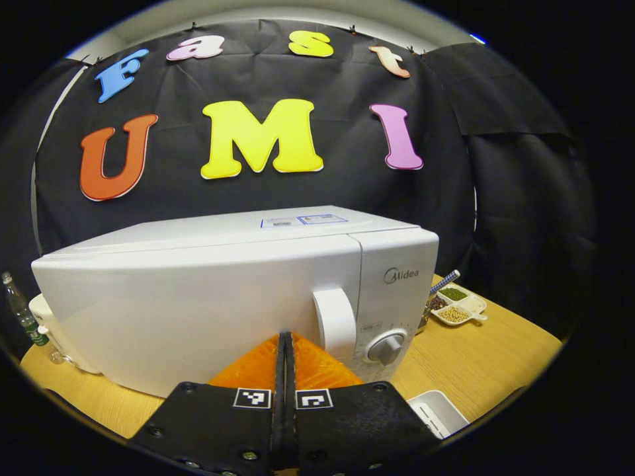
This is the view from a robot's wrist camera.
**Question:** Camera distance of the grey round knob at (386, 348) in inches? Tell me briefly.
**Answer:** About 5.7 inches from the camera.

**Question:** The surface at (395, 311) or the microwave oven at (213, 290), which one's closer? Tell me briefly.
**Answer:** The microwave oven at (213, 290) is in front.

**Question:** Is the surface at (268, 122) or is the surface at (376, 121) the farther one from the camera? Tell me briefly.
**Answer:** The surface at (376, 121) is deeper.

